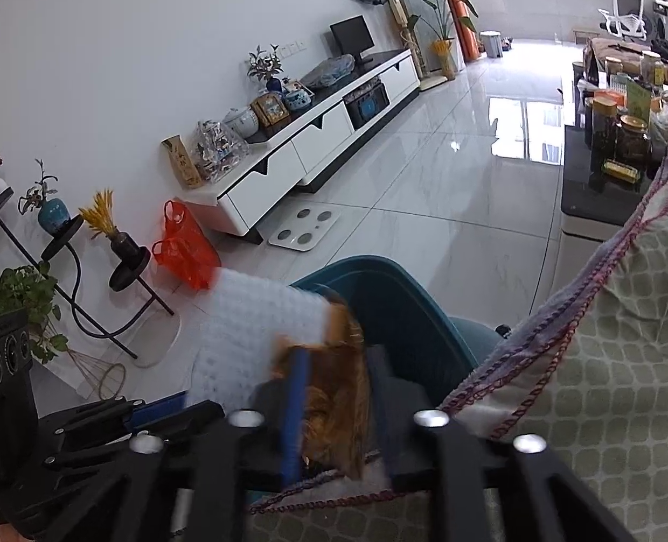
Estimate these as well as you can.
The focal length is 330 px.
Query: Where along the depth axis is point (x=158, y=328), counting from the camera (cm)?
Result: 141.2 centimeters
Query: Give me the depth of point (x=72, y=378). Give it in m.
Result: 1.180 meters
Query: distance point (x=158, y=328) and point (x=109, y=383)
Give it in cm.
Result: 38.6 centimeters
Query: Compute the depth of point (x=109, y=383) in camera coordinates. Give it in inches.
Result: 49.1 inches
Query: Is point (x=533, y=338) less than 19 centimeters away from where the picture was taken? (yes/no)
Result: yes
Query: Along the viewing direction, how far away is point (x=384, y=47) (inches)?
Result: 95.5 inches
